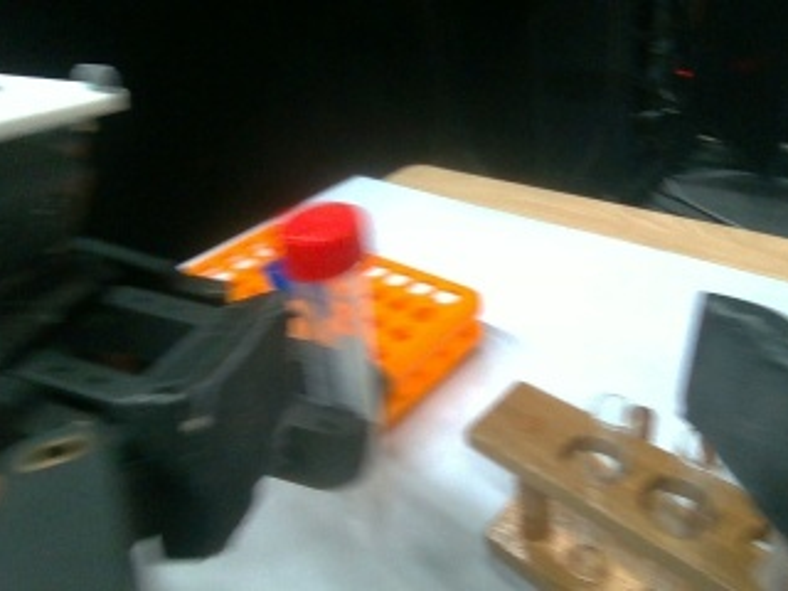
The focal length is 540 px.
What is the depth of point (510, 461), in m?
0.193
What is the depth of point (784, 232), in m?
1.534
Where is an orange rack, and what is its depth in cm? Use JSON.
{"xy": [427, 309], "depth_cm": 34.4}
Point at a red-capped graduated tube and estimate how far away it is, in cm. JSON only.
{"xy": [326, 227], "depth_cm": 12.0}
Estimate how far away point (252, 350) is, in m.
0.079
